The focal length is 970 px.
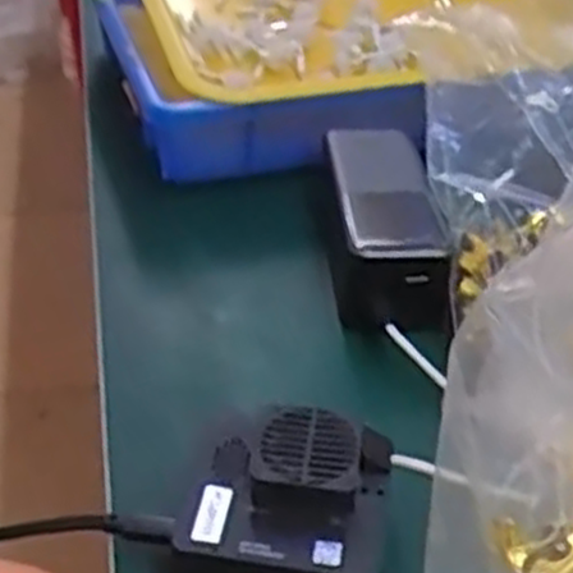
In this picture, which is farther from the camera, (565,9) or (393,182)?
(565,9)

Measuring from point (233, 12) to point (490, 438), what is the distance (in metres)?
0.418

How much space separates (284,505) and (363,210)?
18.9 centimetres

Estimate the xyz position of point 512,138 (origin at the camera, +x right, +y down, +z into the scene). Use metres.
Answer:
(0.134, -0.088, 0.573)

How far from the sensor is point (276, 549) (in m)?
0.361

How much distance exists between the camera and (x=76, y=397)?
141.5 centimetres

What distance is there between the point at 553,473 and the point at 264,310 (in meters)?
0.192

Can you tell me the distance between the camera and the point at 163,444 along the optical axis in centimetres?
43.0

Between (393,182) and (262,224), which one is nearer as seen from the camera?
(393,182)

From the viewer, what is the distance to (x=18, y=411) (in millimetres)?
1440

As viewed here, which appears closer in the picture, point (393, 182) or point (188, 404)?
point (188, 404)

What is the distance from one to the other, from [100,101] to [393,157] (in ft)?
1.137

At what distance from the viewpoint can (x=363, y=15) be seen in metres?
0.652

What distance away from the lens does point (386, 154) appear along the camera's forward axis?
55.2 centimetres

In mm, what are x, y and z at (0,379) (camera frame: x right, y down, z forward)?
(-419, 135, 1444)

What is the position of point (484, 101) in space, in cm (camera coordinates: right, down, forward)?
(11.6, -10.8, 56.3)

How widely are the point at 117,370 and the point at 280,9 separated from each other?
0.327 m

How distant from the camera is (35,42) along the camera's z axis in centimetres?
209.5

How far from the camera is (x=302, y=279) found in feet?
1.751

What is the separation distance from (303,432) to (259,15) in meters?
0.385

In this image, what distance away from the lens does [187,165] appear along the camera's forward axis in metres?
0.596

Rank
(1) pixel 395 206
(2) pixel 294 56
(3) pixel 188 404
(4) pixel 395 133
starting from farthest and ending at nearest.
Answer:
(2) pixel 294 56 > (4) pixel 395 133 > (1) pixel 395 206 > (3) pixel 188 404

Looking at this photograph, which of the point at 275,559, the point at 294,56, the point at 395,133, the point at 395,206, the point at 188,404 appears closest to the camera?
the point at 275,559
